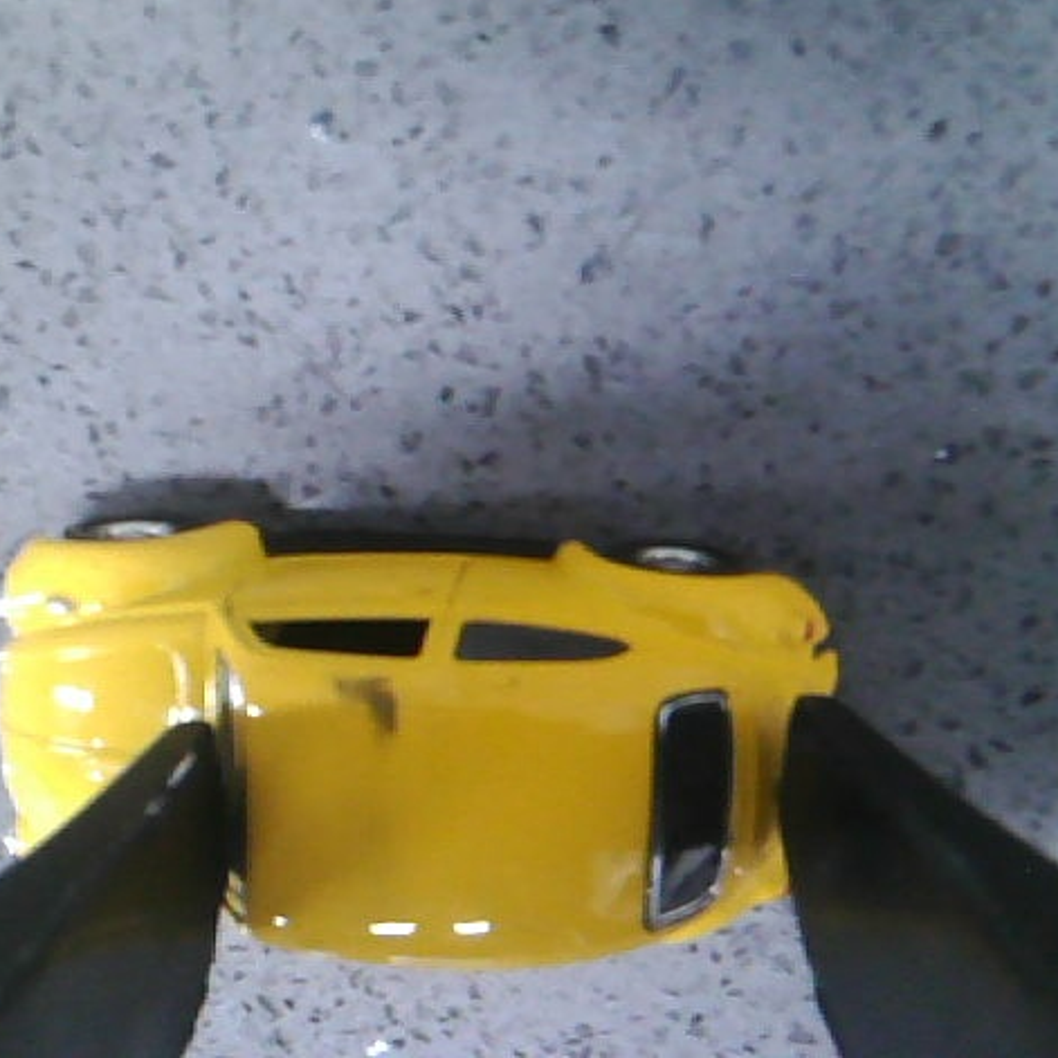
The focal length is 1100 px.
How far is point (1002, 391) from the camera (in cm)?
13.9
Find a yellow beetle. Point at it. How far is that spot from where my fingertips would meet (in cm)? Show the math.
Where the fingertips would meet: at (524, 796), depth ≈ 11.7 cm
Yellow beetle: at (499, 760), depth ≈ 11.2 cm
Ahead = object depth - fingertip depth = 11.2 - 11.7 = -0.5 cm
Right of the fingertips ≈ -0.3 cm
Down from the fingertips ≈ -0.5 cm
Total distance = √(ahead² + right² + down²) = √((-0.5)² + (-0.3)² + (-0.5)²) = 0.8 cm
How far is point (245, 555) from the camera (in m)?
0.131
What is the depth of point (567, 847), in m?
0.112
